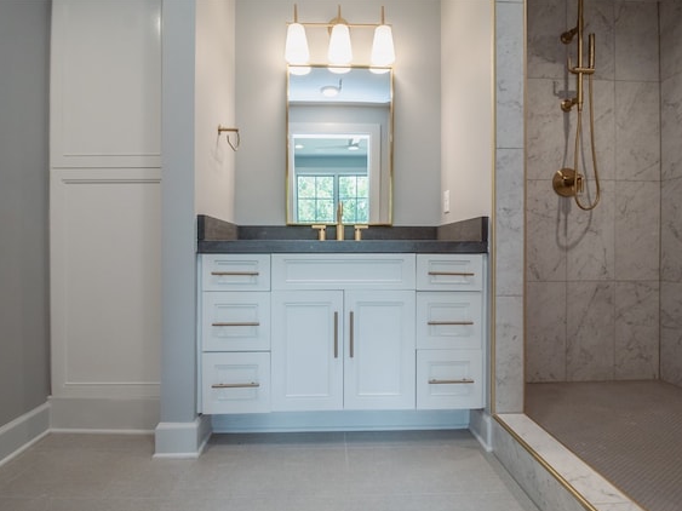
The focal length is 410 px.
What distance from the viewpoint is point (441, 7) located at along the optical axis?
2382mm

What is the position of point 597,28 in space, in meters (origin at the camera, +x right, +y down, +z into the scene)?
(1.51, -1.33, 2.42)

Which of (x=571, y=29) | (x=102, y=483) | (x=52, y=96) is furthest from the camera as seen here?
(x=571, y=29)

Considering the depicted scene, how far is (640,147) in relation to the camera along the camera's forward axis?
7.92 feet

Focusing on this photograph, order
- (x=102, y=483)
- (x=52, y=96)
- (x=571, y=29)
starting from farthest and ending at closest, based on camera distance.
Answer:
1. (x=571, y=29)
2. (x=52, y=96)
3. (x=102, y=483)

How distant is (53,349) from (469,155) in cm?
221

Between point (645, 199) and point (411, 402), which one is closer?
point (411, 402)

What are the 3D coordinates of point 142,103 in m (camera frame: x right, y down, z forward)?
(-0.97, -0.74, 2.03)

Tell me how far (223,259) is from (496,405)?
1309 millimetres

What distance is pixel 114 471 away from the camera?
1616mm

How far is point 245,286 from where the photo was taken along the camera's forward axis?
5.78 feet

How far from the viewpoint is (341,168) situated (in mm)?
2367

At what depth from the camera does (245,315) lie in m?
1.76

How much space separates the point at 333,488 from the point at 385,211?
145cm

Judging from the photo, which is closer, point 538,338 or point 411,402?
point 411,402

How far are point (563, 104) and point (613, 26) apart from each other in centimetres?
60

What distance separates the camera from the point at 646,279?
2.43m

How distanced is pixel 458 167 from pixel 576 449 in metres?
1.34

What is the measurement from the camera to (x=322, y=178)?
2379mm

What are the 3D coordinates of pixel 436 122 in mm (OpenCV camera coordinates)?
(559, -775, 2415)

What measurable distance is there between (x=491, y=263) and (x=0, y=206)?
2.05 metres

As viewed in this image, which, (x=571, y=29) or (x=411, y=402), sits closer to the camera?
(x=411, y=402)

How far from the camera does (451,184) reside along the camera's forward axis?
2.24 meters
